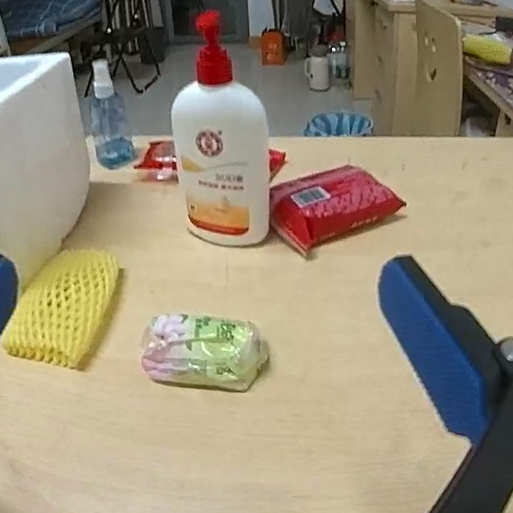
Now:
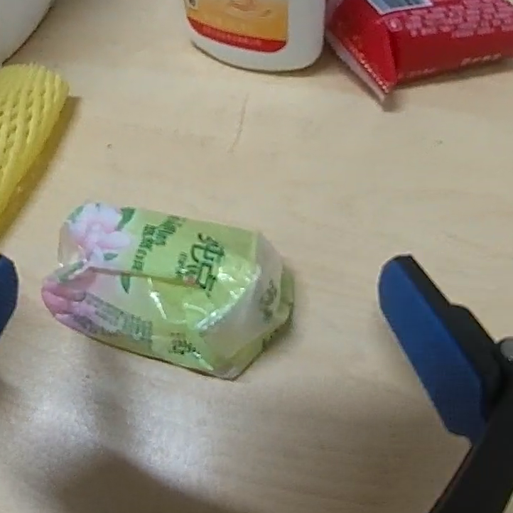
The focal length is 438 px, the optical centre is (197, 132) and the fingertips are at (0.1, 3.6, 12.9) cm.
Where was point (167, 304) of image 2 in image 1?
[212, 351]
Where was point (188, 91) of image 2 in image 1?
[192, 259]
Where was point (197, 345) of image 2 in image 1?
[230, 366]
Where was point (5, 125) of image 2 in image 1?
[91, 282]
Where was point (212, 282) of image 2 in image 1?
[232, 338]
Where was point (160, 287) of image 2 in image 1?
[207, 344]
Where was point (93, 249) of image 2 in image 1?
[170, 333]
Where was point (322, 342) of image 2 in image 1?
[287, 370]
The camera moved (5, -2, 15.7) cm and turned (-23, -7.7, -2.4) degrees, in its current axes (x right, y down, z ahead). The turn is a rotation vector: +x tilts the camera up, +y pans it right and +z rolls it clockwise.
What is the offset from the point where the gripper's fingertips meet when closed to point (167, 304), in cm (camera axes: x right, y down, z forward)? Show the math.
In image 1: (212, 351)
Lens distortion: too large to triangulate
Depth by eye ≈ 11.7 cm
Right of the camera ≈ -0.9 cm
Down from the camera ≈ 4.9 cm
From the fingertips = (right, down, depth) − fingertips = (-0.9, 4.9, 11.7) − (0.1, 3.6, 12.9) = (-1.0, 1.3, -1.2) cm
Between the fingers? yes
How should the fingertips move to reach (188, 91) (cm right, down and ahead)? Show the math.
In image 1: (192, 259)
Lens distortion: small
Corrected for the turn = (192, 259) rotated by (23, 7.7, 2.4) degrees = (250, 81)
Disparity in x = 250 − 188 = 62 px
Pixels from centre = 250 − 197 = 53 px
Depth = (focal length × move right − pixels from centre × move ahead) ÷ disparity = (438 × 5 − 53 × 15.7) ÷ 62 = (2190 − 832.1) ÷ 62 = 1357.9 ÷ 62 = 21.9 cm
Right of the camera = (x − centre x) × depth ÷ focal length = (188 − 197) × 21.9 ÷ 438 = -0.5 cm
Down from the camera = (y − centre y) × depth ÷ focal length = (91 − 132) × 21.9 ÷ 438 = -2.0 cm
From the fingertips = (right, down, depth) − fingertips = (-0.5, -2.0, 21.9) − (0.1, 3.6, 12.9) = (-0.6, -5.6, 9.0) cm
Between the fingers? no
